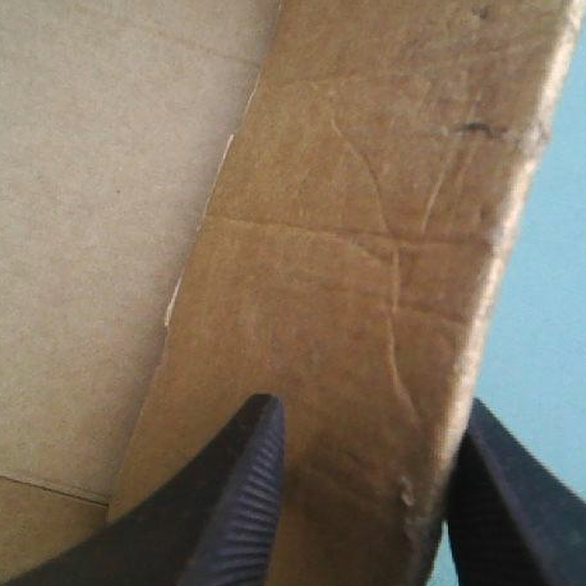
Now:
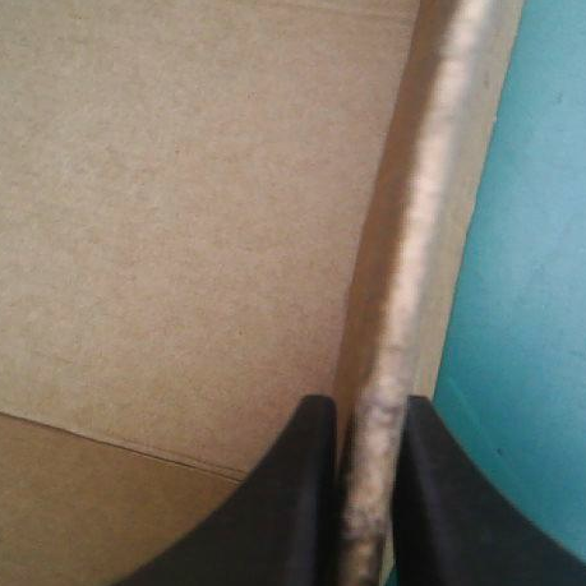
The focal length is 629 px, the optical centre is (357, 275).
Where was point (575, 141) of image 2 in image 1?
hidden
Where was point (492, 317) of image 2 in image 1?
hidden
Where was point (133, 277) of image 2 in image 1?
[104, 326]
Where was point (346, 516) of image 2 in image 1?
moved
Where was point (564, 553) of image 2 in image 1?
on the gripper
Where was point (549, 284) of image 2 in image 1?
hidden
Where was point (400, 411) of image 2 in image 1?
moved
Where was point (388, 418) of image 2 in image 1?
moved
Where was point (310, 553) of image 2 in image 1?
on the gripper
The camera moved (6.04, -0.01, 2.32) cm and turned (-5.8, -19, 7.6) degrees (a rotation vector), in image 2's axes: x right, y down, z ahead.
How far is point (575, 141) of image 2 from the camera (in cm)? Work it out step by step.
Same point in image 1: hidden, so can't triangulate
Depth by eye ≈ 17.6 cm
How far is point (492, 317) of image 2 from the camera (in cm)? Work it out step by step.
Same point in image 1: hidden, so can't triangulate
Depth by eye ≈ 17.7 cm
